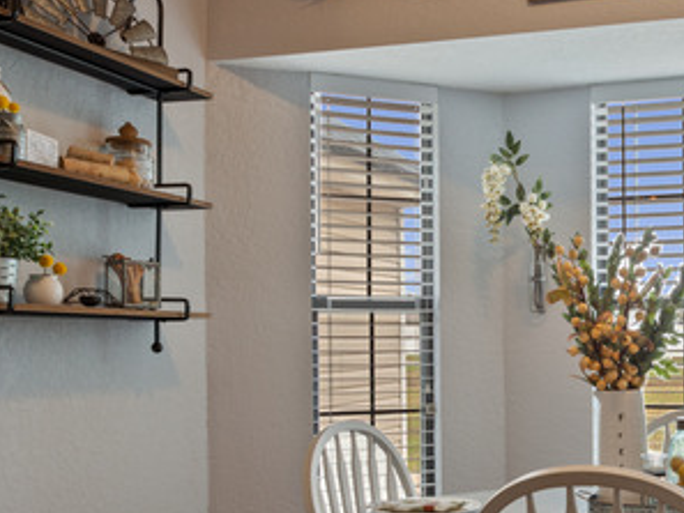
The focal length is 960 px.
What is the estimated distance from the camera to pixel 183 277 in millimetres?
3159

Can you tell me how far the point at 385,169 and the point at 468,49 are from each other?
611 millimetres

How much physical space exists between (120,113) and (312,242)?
29.5 inches

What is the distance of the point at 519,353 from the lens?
347cm

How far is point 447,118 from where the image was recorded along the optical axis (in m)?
3.53

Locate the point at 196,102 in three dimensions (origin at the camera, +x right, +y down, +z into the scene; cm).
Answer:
(-44, -49, 328)

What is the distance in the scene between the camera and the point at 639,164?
11.0 ft

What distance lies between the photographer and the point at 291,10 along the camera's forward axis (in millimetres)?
3195

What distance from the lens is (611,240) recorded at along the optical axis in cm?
338

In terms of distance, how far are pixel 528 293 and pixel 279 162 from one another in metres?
0.98

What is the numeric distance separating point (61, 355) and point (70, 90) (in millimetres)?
697

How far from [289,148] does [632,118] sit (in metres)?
1.21

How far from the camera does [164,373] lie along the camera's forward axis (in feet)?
10.1

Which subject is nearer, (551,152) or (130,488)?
(130,488)

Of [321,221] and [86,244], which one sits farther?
[321,221]

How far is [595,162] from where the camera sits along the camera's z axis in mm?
3399

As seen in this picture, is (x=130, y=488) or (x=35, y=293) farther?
(x=130, y=488)

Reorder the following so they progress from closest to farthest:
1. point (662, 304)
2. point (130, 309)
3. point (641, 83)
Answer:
point (662, 304), point (130, 309), point (641, 83)

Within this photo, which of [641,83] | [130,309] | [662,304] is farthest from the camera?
[641,83]

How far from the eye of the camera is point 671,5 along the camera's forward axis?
2.64 m

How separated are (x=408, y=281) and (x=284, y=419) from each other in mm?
647

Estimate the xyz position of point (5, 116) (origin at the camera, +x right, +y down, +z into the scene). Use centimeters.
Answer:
(-69, -30, 229)

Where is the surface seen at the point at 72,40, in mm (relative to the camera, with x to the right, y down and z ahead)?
(-608, -505, 2491)
